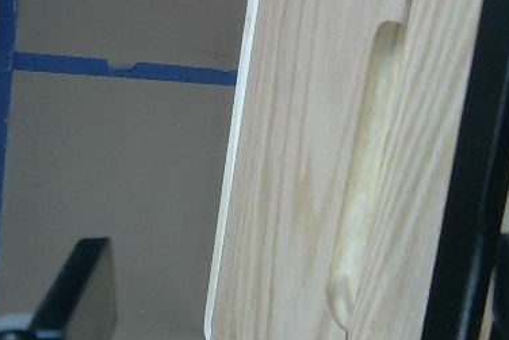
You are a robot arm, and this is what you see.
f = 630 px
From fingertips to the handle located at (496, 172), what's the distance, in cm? Something like 5.2 centimetres.
